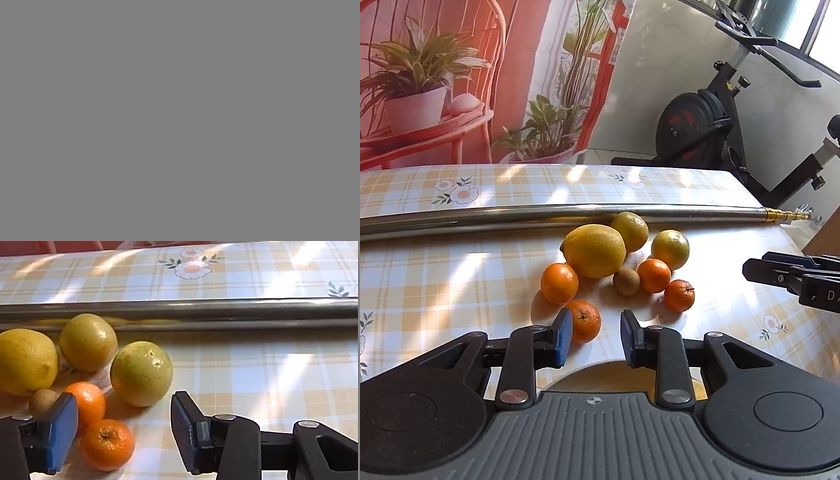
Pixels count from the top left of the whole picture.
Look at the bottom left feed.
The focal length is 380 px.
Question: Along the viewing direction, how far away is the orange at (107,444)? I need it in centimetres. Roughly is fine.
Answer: ~24 centimetres

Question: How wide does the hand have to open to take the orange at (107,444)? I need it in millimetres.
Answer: ~37 millimetres

